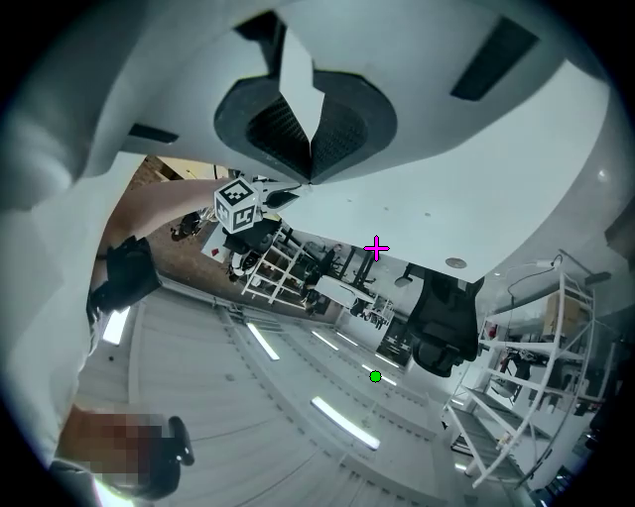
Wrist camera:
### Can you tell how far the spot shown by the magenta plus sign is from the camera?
approx. 50.8 cm

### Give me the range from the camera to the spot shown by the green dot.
approx. 386.3 cm

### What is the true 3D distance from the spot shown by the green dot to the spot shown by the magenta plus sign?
approx. 544.4 cm

